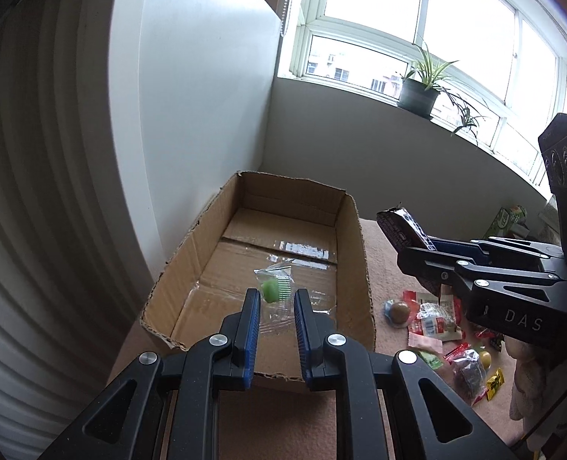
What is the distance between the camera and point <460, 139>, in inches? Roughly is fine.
25
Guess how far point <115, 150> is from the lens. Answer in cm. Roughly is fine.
13
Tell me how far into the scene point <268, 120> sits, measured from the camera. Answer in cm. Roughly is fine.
72
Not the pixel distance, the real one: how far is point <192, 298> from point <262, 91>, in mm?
560
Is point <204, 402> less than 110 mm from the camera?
Yes
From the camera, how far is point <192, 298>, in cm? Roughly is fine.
22
